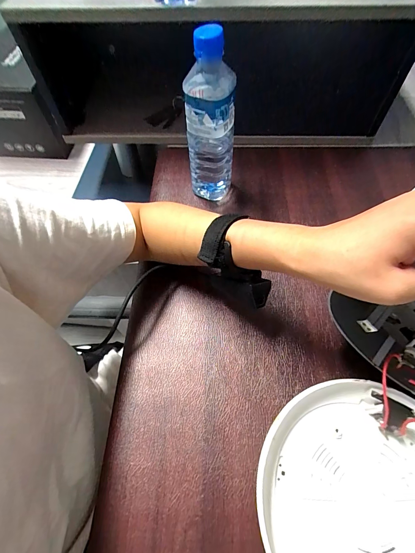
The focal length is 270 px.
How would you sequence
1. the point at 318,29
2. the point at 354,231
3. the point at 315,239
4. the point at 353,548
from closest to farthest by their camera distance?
1. the point at 354,231
2. the point at 315,239
3. the point at 353,548
4. the point at 318,29

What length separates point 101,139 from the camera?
1.742 feet

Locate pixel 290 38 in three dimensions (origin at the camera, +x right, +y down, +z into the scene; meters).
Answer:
(0.112, -0.325, 0.372)

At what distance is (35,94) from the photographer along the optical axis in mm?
549

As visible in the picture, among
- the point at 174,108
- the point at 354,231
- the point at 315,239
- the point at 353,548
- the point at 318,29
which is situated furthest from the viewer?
the point at 174,108

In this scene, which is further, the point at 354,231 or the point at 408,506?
the point at 408,506

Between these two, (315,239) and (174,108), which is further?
(174,108)

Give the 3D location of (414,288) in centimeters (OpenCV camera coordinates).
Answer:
(13.0, 0.8, 17.2)

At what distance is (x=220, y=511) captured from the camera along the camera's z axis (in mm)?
264

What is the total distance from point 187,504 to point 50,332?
0.214 metres

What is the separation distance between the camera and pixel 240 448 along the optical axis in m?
0.288

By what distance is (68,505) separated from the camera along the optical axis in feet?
0.881

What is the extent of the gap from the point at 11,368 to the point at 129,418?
14.6cm

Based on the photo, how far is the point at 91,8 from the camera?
14.42 inches

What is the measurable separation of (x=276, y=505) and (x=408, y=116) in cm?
76.5

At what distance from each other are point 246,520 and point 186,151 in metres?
0.555

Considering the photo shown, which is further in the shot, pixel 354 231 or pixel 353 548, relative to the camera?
pixel 353 548

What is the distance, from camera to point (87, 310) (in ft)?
1.597

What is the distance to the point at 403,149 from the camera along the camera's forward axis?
1.663 ft

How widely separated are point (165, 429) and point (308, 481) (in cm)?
15.2

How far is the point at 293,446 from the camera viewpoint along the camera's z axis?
28.0cm

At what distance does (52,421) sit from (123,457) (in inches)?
3.36

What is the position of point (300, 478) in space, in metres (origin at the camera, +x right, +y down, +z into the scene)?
(0.091, 0.198, 0.268)
